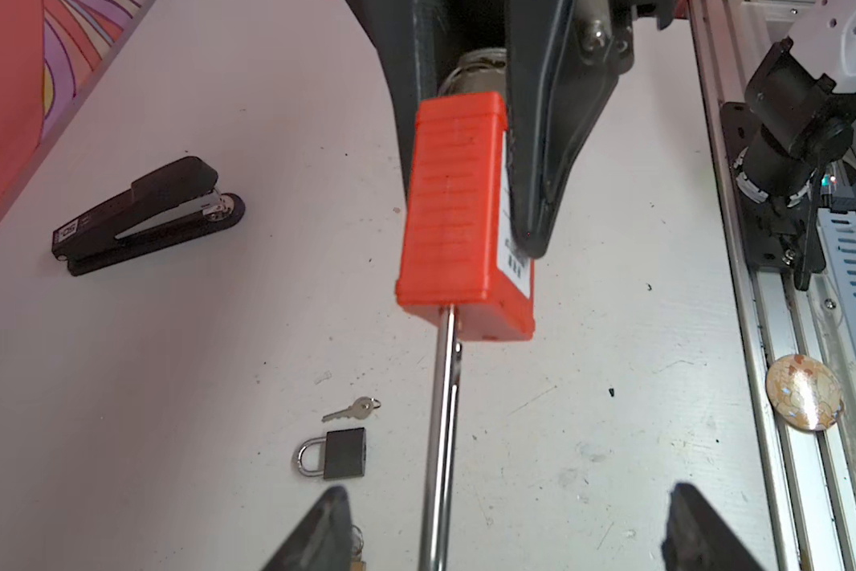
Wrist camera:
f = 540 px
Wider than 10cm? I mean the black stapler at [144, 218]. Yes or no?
no

